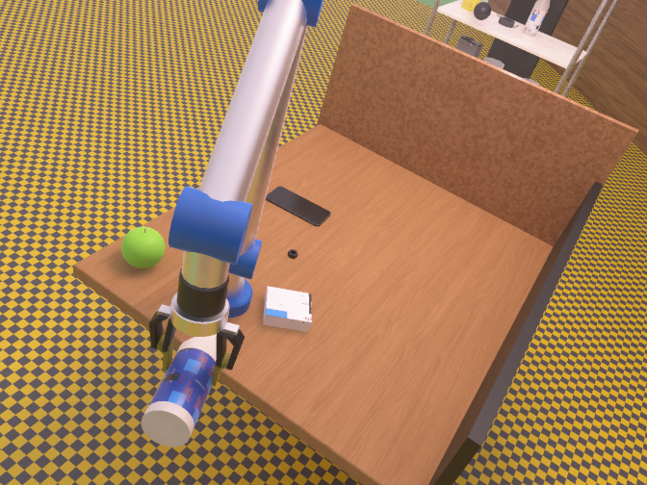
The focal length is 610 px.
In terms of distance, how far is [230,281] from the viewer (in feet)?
3.630

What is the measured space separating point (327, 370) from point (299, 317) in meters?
0.115

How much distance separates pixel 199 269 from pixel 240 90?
218 mm

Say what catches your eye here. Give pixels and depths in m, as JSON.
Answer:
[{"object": "phone", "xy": [297, 206], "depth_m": 1.464}, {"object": "bottle", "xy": [181, 393], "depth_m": 0.761}, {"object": "box", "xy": [287, 309], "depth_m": 1.161}]

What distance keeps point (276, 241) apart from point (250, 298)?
23.3 cm

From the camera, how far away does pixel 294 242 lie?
4.484 ft

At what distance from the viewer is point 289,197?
148.3 centimetres

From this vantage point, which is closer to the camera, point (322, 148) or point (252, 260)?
point (252, 260)

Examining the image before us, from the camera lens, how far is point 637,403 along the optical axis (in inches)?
87.80

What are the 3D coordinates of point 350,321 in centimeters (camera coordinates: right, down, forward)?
(5.4, 15.8, 122.1)

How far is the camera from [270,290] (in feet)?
3.899

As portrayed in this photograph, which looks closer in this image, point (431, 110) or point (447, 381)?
point (447, 381)

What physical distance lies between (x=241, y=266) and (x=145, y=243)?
7.99 inches

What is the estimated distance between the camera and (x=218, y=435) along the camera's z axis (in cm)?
168.5

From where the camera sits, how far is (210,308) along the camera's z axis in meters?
0.734

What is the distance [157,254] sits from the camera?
3.784ft

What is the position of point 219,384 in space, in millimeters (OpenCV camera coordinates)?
(-311, 422, 1815)

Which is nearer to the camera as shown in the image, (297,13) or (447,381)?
(297,13)
